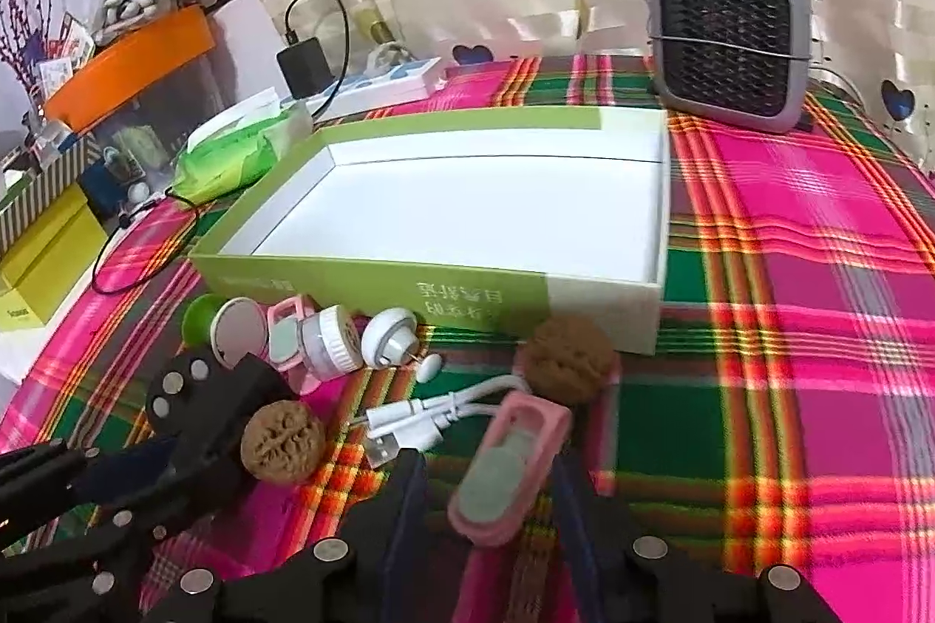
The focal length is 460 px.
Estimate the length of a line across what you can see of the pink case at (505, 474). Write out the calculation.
True span ≈ 4.6 cm
Endpoints: (471, 541), (545, 399)
Span in pixels = sqrt((545 - 471)^2 + (541 - 399)^2) = 160 px
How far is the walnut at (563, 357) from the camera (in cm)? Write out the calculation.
True span ≈ 2.9 cm
Endpoints: (534, 332), (602, 391)
Span in pixels = sqrt((602 - 534)^2 + (391 - 332)^2) = 90 px
Depth = focal length * true span / span in pixels = 460 * 2.9 / 90 = 14.8 cm
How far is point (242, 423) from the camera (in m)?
0.15
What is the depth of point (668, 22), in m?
0.24
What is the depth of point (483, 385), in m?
0.16
